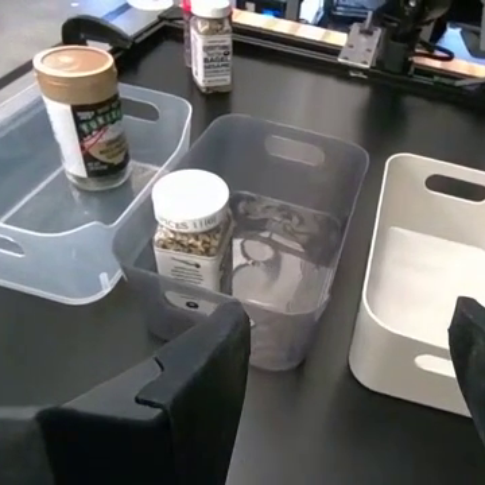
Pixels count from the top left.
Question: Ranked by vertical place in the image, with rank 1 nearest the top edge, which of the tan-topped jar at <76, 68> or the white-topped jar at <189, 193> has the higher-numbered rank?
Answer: the white-topped jar

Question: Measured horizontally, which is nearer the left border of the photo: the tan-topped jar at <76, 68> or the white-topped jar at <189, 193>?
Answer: the tan-topped jar

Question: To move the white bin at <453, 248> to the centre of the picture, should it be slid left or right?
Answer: left

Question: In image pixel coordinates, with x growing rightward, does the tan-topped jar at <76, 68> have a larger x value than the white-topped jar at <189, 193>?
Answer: no

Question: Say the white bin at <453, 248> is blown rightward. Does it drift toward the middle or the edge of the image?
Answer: the edge

